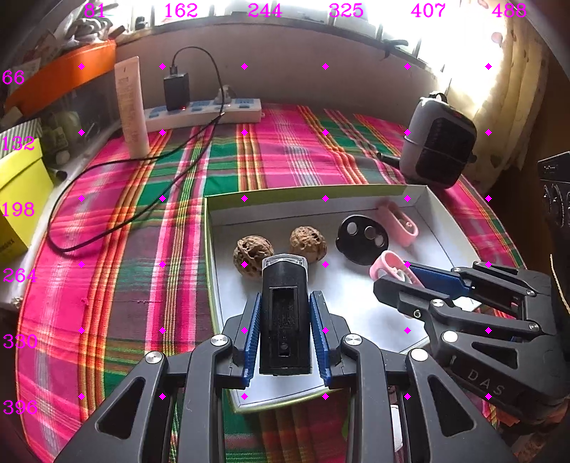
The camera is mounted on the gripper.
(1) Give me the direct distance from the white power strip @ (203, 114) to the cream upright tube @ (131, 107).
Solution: about 13.6 cm
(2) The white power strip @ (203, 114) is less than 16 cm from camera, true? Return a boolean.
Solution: false
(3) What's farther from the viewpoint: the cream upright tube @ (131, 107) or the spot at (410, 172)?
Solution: the spot at (410, 172)
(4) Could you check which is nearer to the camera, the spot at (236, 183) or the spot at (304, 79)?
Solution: the spot at (236, 183)
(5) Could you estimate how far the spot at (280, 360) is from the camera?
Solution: about 9.4 cm
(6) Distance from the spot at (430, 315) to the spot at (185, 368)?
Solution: about 11.6 cm
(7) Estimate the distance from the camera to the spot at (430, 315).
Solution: about 9.2 cm
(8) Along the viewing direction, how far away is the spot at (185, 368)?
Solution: about 6.5 cm
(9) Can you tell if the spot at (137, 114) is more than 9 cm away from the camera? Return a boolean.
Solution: true
